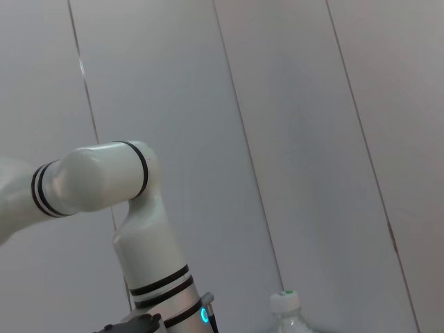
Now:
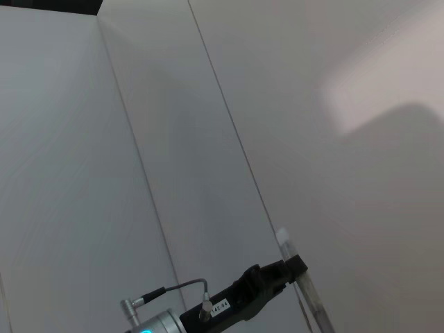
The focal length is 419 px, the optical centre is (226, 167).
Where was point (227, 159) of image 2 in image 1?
[325, 75]
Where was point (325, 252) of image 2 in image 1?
[424, 176]
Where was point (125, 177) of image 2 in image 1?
[216, 92]
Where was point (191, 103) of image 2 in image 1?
[290, 14]
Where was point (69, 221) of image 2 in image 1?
[163, 130]
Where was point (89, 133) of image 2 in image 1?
[183, 45]
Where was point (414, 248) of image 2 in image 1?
out of view
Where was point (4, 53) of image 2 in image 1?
out of view
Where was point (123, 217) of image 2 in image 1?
[212, 131]
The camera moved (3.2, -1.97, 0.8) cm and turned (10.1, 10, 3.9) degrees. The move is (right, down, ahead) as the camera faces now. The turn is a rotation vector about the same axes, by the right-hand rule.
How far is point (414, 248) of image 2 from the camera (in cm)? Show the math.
Same point in image 1: out of view, so can't triangulate
Estimated depth ≈ 52.2 cm
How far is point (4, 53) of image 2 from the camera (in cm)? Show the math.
Same point in image 1: out of view, so can't triangulate
Estimated depth ≈ 101.0 cm
